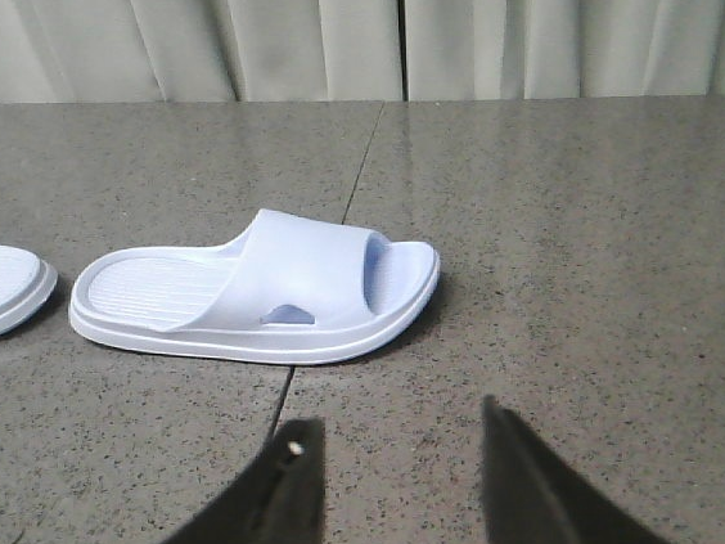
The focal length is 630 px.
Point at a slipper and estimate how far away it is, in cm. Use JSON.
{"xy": [298, 291], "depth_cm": 37.4}
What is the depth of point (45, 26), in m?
0.71
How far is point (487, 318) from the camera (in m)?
0.41
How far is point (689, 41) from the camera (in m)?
0.64
